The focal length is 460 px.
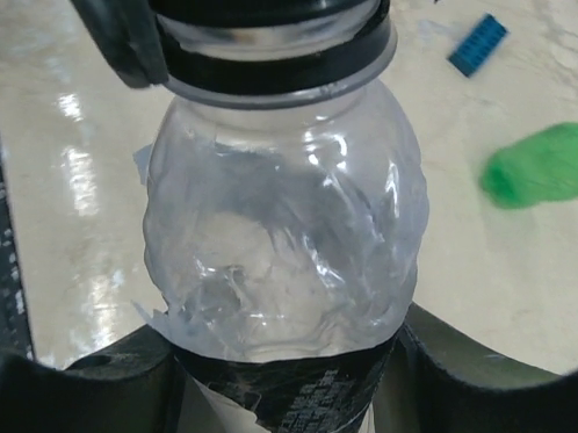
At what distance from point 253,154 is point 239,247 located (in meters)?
0.01

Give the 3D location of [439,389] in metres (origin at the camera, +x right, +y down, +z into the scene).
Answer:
(0.023, 0.026, 0.068)

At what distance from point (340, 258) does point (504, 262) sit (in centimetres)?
44.4

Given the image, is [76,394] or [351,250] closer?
[76,394]

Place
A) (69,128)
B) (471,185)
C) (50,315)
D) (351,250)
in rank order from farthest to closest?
1. (471,185)
2. (69,128)
3. (50,315)
4. (351,250)

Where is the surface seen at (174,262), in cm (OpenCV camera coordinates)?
(-1.7, 0.7, 7.1)

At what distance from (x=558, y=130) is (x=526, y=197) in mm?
74

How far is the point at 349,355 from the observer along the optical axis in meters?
0.07

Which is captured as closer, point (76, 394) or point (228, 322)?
point (76, 394)

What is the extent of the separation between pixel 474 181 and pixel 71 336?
1.315 feet

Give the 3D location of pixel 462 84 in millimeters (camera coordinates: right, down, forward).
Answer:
(184, -140, 477)

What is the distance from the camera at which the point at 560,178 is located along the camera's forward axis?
36.1cm

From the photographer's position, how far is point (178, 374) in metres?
0.07

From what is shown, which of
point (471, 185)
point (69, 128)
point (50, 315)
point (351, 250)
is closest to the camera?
point (351, 250)

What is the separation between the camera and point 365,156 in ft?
0.21

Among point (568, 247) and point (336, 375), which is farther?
point (568, 247)

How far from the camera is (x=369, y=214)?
0.06 metres

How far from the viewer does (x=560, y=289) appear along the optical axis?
0.46 m

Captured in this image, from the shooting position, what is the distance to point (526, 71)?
49.4cm

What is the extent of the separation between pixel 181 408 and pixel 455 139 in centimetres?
44.7

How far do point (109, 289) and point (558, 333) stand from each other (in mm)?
434

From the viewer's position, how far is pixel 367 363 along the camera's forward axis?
7.4 centimetres

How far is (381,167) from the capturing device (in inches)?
2.54
